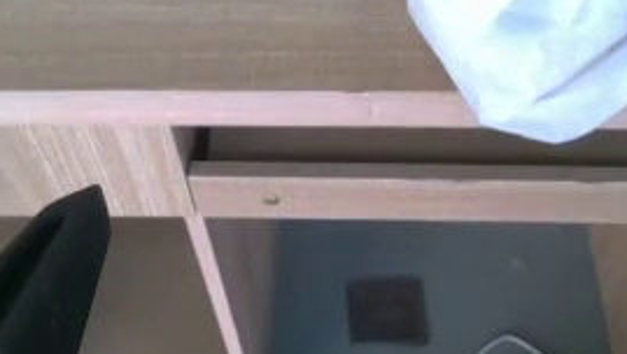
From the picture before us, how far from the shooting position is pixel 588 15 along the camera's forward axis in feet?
1.180

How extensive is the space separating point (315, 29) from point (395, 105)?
7.0cm

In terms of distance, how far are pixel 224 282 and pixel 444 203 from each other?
0.798 feet

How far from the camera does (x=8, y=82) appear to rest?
1.448 ft

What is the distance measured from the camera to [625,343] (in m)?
1.013

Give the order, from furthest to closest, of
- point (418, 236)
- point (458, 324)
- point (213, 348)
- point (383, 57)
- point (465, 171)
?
point (418, 236)
point (458, 324)
point (213, 348)
point (465, 171)
point (383, 57)

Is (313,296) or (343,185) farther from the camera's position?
(313,296)

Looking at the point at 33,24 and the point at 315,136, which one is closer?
the point at 33,24

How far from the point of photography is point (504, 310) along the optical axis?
111.4 centimetres

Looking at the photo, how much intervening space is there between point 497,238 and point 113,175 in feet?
2.616

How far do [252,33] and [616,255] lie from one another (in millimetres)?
792

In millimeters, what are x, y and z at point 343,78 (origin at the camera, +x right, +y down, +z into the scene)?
(18, -55, 440)

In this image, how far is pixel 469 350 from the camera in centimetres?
107.9

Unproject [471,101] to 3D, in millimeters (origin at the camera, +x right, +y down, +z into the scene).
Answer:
(79, -37, 383)

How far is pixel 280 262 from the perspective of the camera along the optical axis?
1172 millimetres

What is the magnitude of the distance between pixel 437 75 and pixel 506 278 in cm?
77.1

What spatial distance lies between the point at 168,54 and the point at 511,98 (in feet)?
0.654

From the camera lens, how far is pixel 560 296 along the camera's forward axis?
3.693 ft

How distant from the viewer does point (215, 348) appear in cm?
98.0

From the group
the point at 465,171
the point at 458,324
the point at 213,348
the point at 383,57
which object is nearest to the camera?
the point at 383,57

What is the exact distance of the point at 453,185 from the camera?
52.9 centimetres

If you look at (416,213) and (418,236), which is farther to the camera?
(418,236)

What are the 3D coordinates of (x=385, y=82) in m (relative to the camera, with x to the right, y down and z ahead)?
(0.041, -0.052, 0.438)
